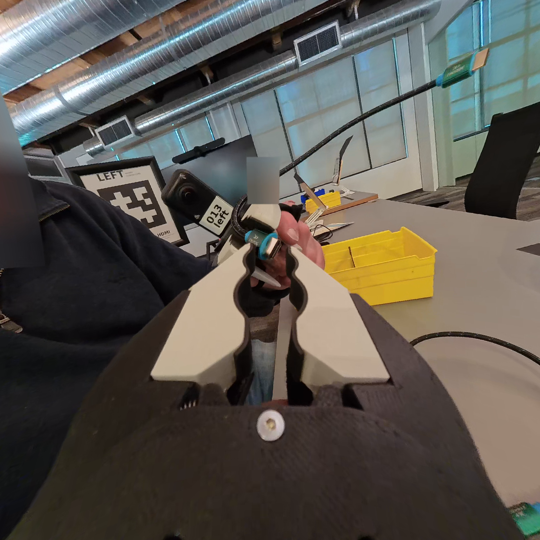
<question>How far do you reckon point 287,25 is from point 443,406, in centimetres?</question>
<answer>492.5 centimetres</answer>
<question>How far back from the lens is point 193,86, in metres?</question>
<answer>4.151 metres</answer>
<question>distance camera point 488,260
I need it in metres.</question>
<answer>0.524 metres</answer>
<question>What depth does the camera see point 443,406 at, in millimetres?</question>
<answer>57 millimetres</answer>
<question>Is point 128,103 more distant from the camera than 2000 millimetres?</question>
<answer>yes</answer>
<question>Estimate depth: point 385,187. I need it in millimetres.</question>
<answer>4900 millimetres</answer>
